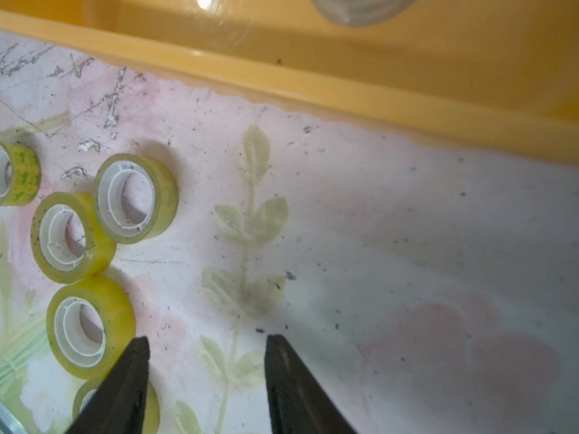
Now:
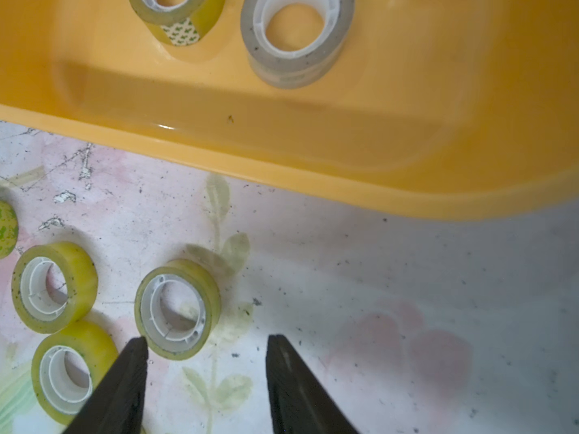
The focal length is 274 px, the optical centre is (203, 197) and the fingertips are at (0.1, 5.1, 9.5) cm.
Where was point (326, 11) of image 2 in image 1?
out of view
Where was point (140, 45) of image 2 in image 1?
out of view
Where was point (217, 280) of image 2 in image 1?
[247, 248]
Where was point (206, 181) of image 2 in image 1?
[244, 136]
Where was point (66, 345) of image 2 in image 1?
[81, 298]
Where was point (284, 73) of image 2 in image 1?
[356, 1]
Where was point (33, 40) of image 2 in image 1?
out of view
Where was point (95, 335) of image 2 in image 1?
[111, 292]
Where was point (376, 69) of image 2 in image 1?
[475, 3]
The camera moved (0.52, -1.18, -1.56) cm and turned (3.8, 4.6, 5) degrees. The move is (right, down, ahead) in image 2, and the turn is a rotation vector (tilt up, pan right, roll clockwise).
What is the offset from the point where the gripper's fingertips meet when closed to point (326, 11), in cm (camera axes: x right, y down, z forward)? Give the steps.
In image 1: out of view, so can't triangulate
Depth ≈ 11.7 cm
Right of the camera ≈ 5.3 cm
Down from the camera ≈ -7.4 cm
Offset = (right, down, depth) - fingertips = (5.3, -7.4, 11.7) - (0.1, 5.1, 9.5) = (5.2, -12.5, 2.2) cm
Between the fingers? no
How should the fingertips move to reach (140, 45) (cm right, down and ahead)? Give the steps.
In image 1: out of view, so can't triangulate
Depth ≈ 16.1 cm
Right of the camera ≈ -3.7 cm
Down from the camera ≈ -8.3 cm
Offset = (right, down, depth) - fingertips = (-3.7, -8.3, 16.1) - (0.1, 5.1, 9.5) = (-3.8, -13.4, 6.6) cm
Between the fingers? no
